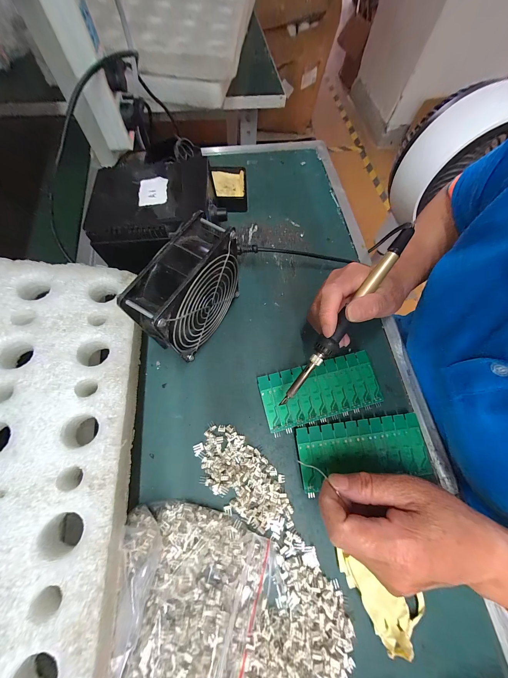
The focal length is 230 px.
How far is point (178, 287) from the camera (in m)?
0.216
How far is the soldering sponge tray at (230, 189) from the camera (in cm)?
37.8
